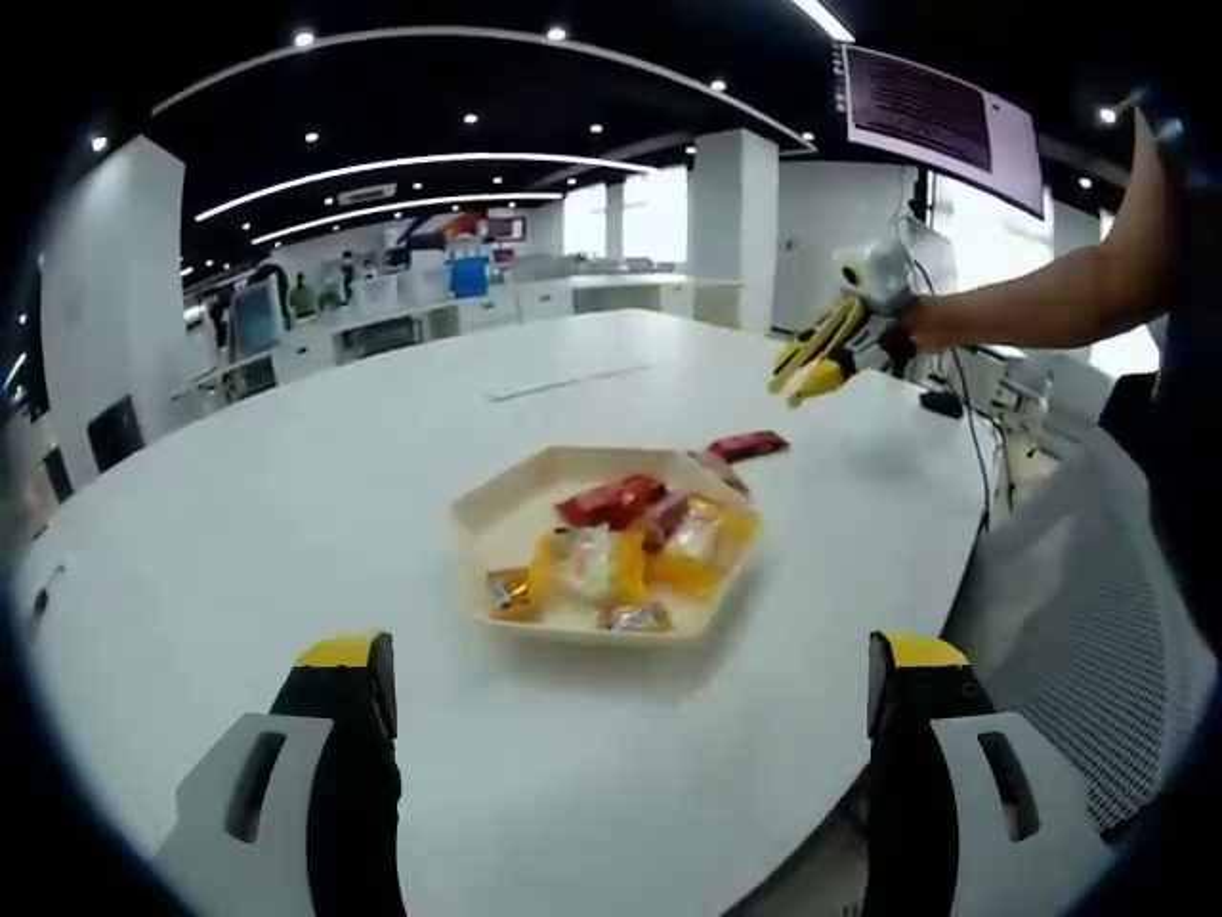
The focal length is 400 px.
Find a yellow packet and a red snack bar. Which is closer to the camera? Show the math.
Yellow packet: pixel (707, 545), depth ≈ 24.7 cm
Red snack bar: pixel (732, 449), depth ≈ 40.0 cm
Compare the depths: 24.7 < 40.0
Closer: yellow packet
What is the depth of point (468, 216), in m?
5.654
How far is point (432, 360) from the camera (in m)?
0.825
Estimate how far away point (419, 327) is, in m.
3.001
